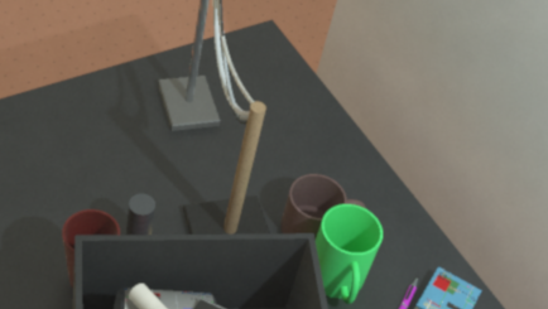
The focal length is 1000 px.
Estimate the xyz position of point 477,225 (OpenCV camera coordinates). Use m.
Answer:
(0.349, 0.121, 1.726)

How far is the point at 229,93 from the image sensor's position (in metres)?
1.38

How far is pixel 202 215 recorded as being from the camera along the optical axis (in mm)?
1470

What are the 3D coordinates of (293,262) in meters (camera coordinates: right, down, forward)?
(0.026, 0.142, 1.321)

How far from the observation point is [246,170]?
4.423 ft

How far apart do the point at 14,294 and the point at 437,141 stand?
777mm

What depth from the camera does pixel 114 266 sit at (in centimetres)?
127.4

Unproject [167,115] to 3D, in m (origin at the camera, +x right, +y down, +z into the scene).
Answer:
(-0.170, -0.062, 1.597)

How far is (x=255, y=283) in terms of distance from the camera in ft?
4.42

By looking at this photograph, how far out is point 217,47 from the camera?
141.0 centimetres

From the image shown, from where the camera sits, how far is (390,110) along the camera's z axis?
6.042ft

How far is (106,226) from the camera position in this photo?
1.34 metres

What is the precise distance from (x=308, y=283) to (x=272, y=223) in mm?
232

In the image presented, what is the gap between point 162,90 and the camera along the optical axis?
1618 millimetres
